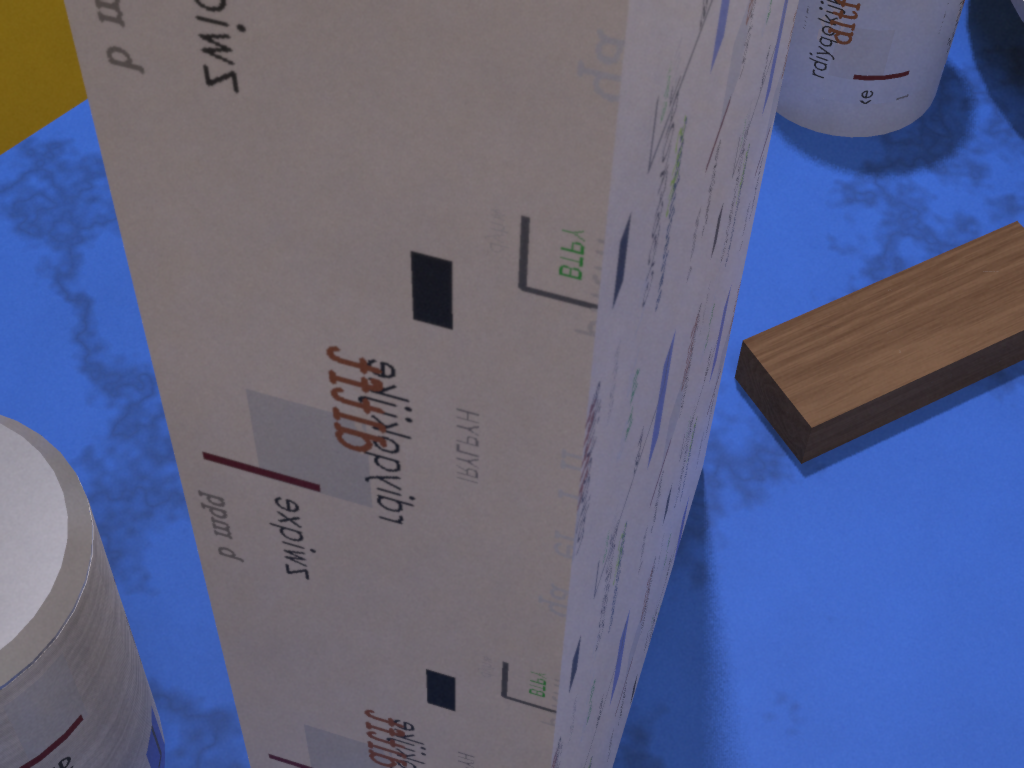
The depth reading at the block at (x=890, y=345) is 0.479 m.
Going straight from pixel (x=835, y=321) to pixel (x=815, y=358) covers 0.015 m.
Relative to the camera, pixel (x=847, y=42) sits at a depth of 0.523 m.
